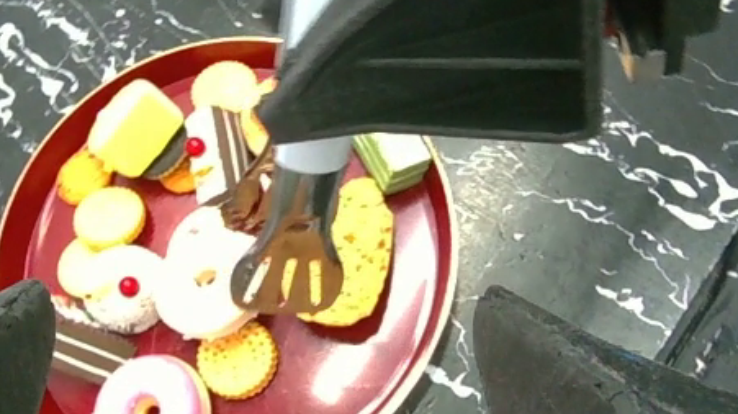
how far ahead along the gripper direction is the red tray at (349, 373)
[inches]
4.3 in forward.
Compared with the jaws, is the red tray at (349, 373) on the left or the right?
Should be right.
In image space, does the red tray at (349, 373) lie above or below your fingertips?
The red tray at (349, 373) appears below the fingertips in the shot.
